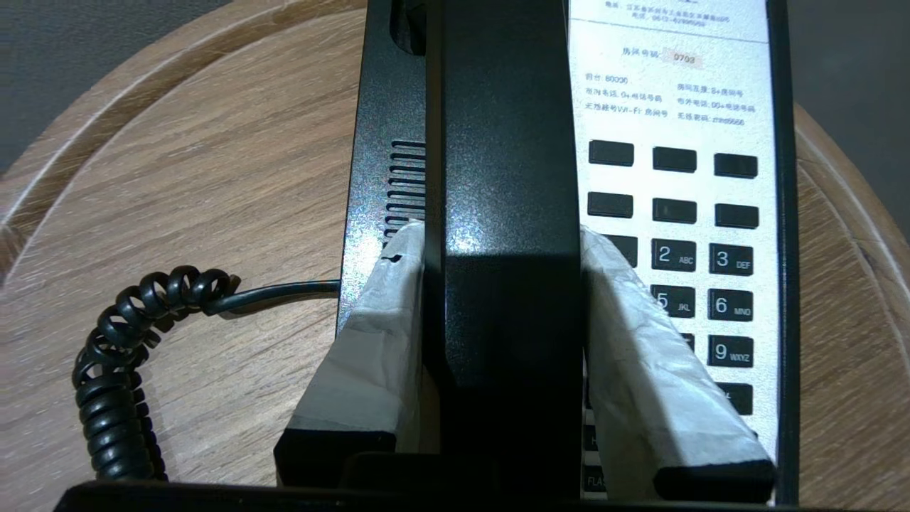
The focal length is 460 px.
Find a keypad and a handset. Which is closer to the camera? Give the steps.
Keypad: at (675, 214), depth ≈ 15.8 cm
Handset: at (505, 178), depth ≈ 9.7 cm
Compare the depths: 9.7 < 15.8
Closer: handset
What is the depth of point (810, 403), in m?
0.198
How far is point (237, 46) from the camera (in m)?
0.207
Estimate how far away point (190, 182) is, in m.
0.194
